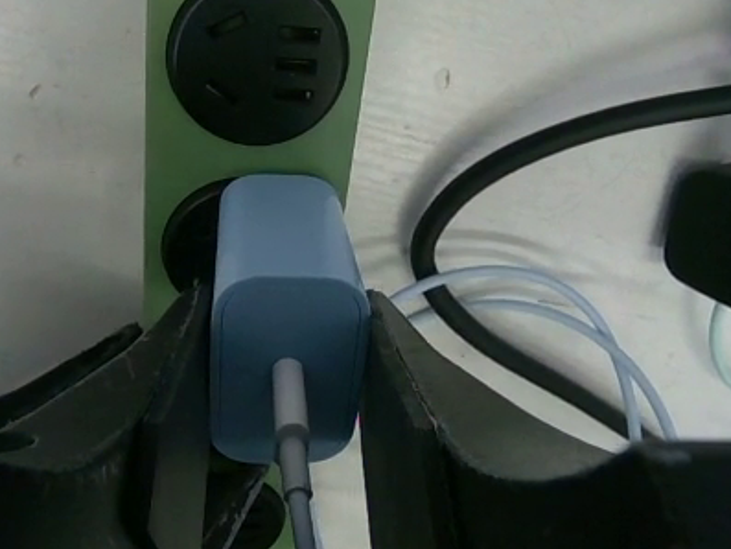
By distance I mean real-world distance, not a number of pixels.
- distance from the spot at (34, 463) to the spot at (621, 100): 17.8 cm
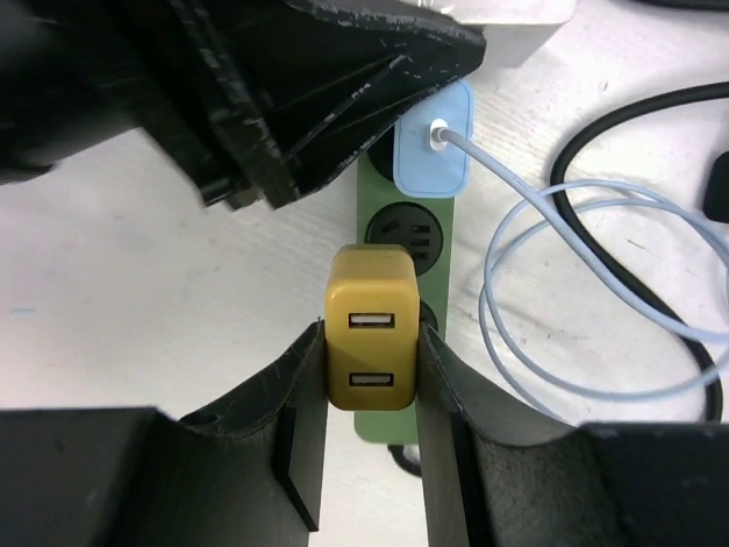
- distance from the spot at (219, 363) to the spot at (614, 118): 24.8 cm
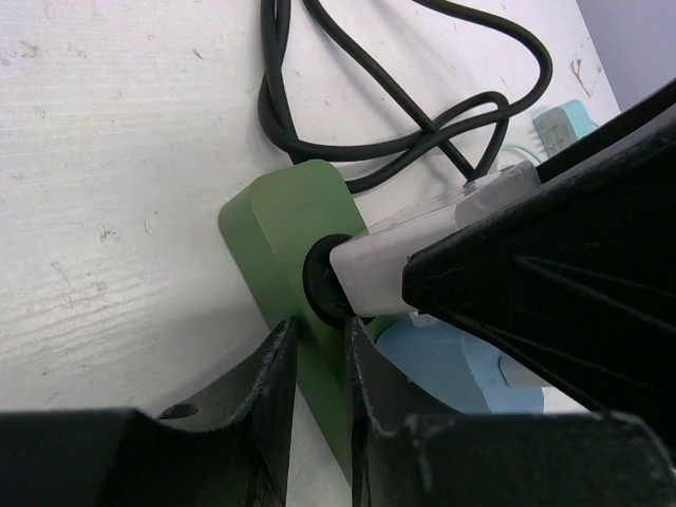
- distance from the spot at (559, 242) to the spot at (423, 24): 25.8 cm
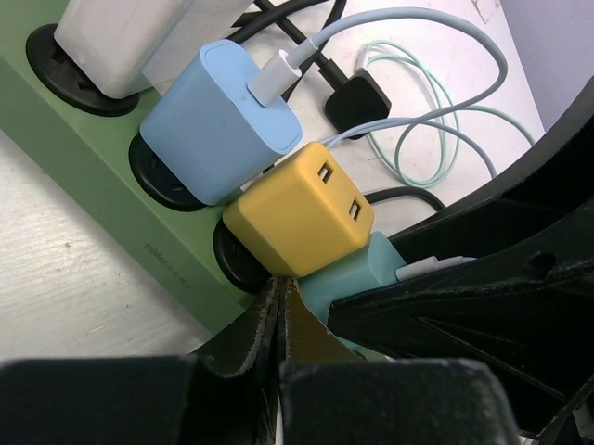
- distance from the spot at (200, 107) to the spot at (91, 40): 4.1 cm
